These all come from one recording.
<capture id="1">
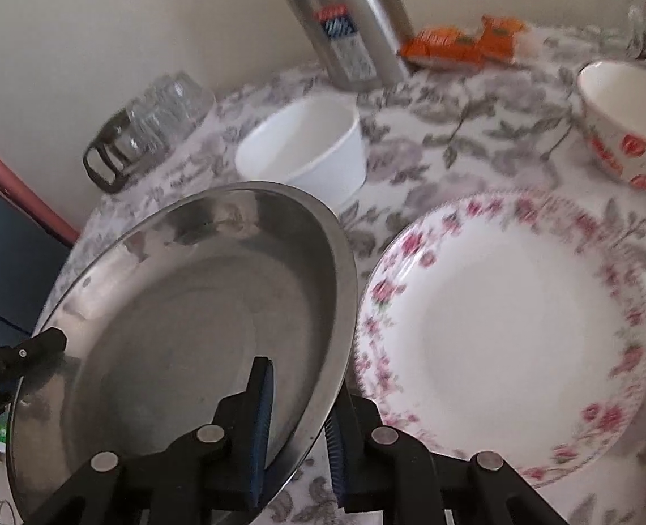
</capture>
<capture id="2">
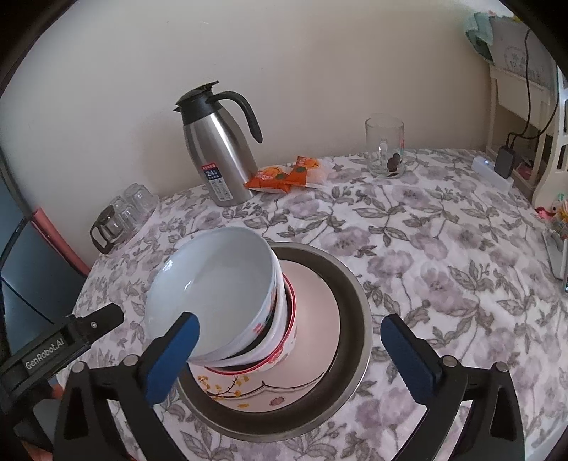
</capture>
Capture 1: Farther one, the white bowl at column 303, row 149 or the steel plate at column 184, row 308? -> The white bowl.
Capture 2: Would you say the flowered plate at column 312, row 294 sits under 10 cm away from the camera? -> No.
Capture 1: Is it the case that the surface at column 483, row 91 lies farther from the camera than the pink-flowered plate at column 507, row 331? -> Yes.
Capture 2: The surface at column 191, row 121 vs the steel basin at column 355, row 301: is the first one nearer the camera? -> No.
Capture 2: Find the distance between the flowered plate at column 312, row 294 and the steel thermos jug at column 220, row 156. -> 32.9 cm.
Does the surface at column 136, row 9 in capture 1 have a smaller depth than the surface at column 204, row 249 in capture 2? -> No.
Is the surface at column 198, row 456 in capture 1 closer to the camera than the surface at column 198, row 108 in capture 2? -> Yes.
